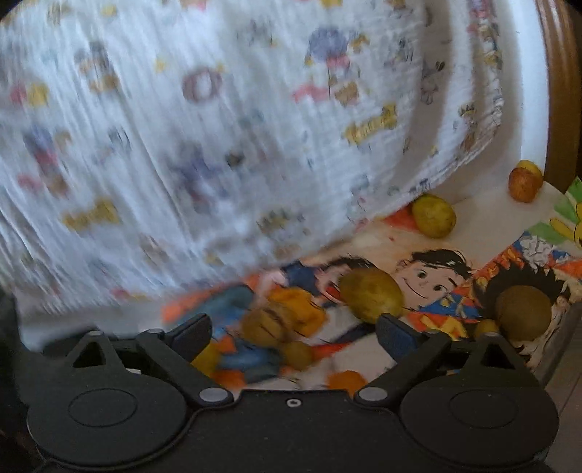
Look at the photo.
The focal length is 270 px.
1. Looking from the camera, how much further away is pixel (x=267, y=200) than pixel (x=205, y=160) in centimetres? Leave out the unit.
3.6
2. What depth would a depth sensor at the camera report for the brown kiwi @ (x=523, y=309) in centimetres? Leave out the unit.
17.6
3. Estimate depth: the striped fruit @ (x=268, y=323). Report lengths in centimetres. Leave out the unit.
23.6
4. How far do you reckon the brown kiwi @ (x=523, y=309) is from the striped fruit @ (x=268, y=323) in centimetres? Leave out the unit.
23.8
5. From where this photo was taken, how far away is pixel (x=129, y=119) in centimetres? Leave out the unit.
18.9
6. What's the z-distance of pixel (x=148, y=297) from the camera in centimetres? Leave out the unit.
29.4
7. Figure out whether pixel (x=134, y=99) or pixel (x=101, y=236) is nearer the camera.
pixel (x=134, y=99)
